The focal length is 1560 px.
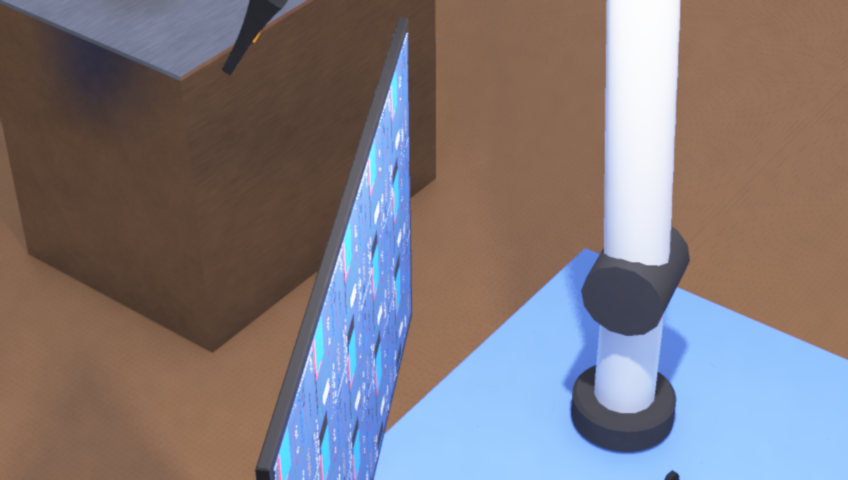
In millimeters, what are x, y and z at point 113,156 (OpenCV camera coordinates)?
(-497, -134, 2489)

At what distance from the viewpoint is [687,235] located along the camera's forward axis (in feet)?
9.384

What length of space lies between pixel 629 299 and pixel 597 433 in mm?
167

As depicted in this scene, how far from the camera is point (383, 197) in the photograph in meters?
1.199

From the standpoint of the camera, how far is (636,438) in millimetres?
1487

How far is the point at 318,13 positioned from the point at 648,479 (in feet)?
4.067

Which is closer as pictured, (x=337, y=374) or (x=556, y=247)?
(x=337, y=374)

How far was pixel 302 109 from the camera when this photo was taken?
2556mm

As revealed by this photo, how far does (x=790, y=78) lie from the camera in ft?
10.805

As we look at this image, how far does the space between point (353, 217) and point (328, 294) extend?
0.292 feet

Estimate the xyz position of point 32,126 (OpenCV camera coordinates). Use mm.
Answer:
(-652, -189, 2593)

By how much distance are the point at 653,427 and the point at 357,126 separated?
1324 millimetres

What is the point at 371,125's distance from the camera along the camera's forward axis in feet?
3.709

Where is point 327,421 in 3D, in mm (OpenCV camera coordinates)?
(-64, 120, 1030)

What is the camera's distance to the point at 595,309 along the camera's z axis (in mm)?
1418

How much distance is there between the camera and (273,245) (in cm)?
263.3

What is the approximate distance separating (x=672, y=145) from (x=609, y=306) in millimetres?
167

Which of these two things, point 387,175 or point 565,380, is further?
point 565,380

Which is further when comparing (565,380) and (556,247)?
(556,247)

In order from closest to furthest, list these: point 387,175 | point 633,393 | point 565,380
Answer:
point 387,175
point 633,393
point 565,380

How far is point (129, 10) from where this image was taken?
244.1 centimetres

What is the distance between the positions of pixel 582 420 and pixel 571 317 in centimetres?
18.3

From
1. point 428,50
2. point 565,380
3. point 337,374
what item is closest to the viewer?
point 337,374
